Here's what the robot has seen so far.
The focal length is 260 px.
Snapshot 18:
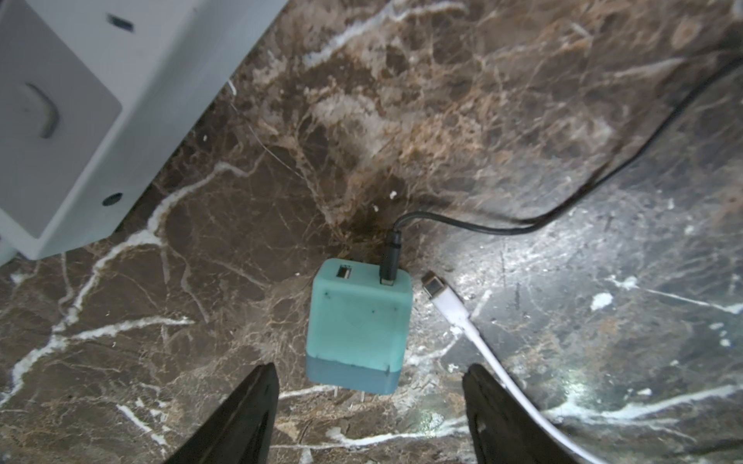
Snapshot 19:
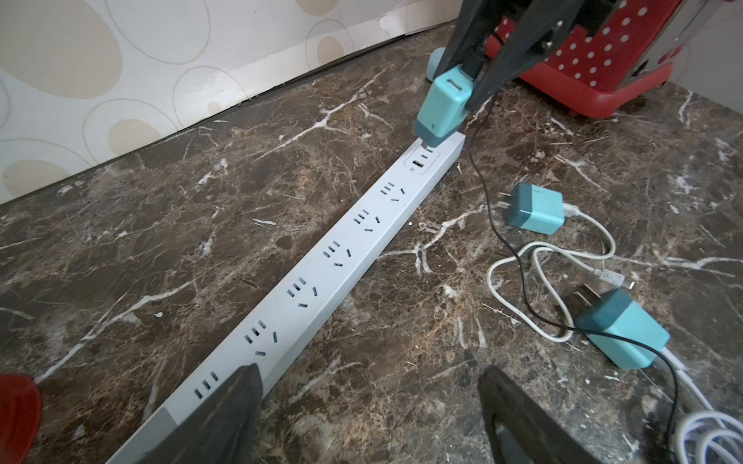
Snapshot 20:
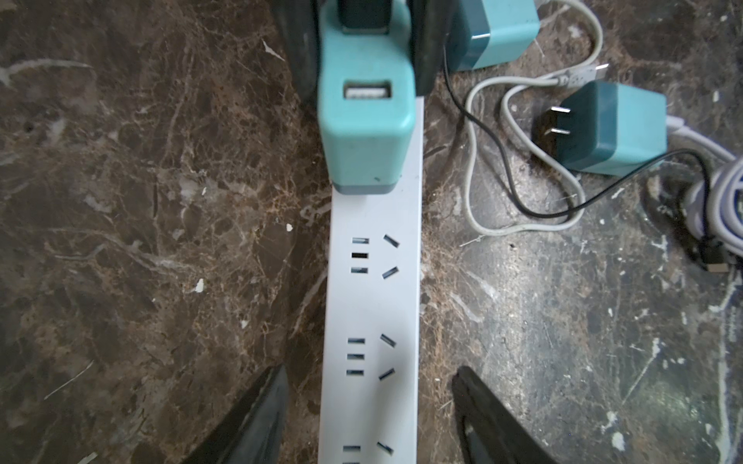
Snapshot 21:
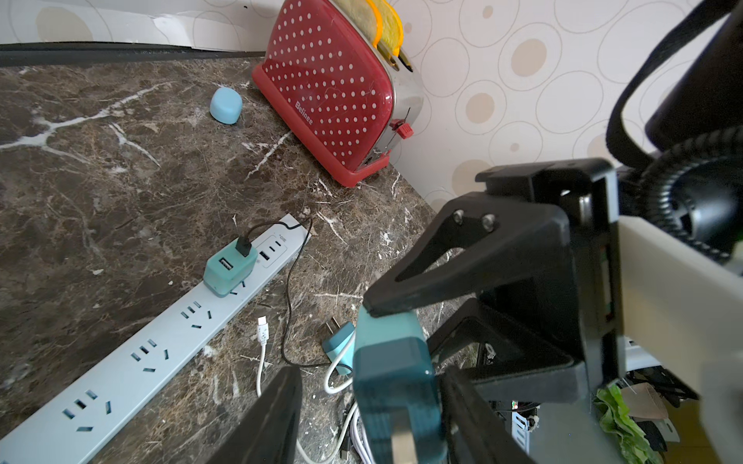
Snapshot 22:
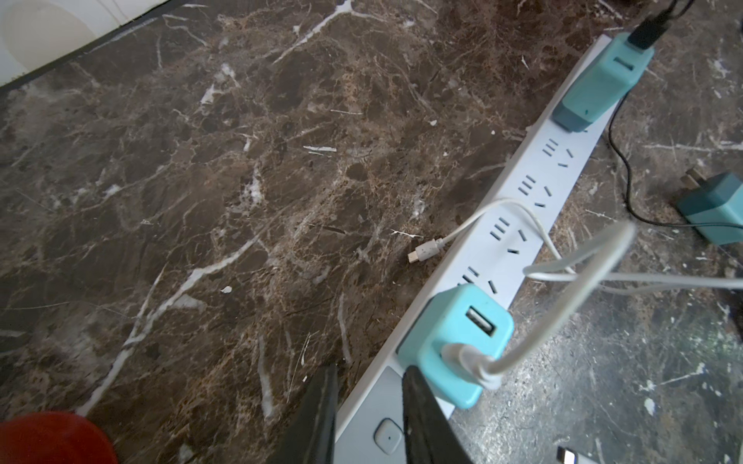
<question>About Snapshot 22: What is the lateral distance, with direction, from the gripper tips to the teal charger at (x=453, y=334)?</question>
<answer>Right 1.3 in</answer>
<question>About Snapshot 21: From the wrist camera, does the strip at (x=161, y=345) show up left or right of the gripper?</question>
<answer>Left</answer>
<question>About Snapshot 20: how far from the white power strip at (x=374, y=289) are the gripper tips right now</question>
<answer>1.4 in</answer>
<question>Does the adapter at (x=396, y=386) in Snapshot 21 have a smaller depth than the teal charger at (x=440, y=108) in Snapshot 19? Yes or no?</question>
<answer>Yes</answer>
